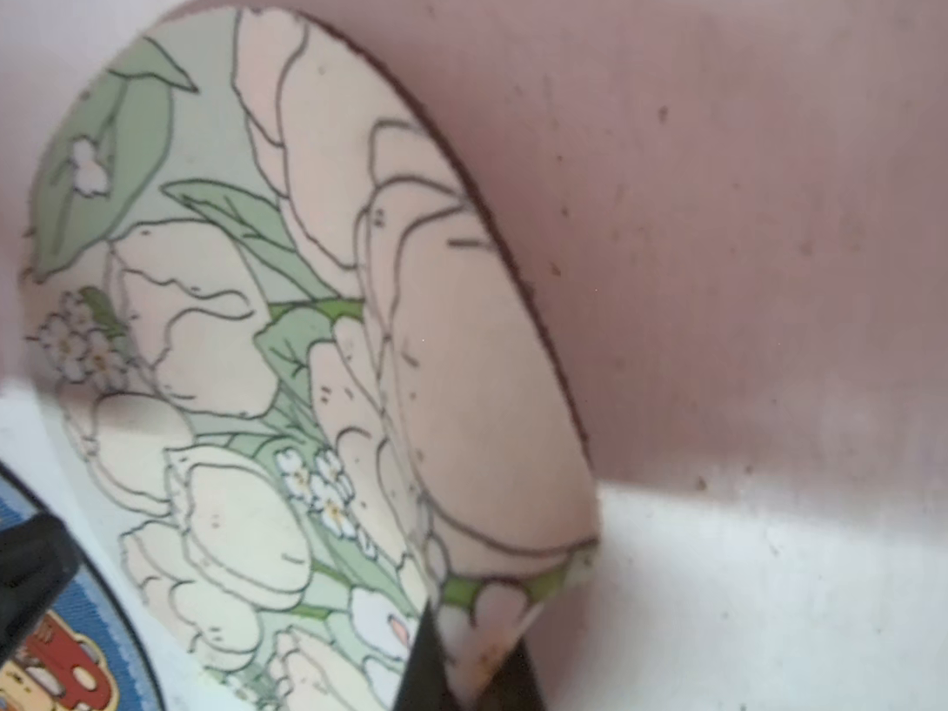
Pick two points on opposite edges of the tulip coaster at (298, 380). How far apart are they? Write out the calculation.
Real span ≈ 12.5 cm
Edge pixels: (104, 71), (486, 683)
Span in the image = √((486 − 104)² + (683 − 71)²) = 721 px
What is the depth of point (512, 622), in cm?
7.5
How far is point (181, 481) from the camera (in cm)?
15.3
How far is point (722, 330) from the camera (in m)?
0.10
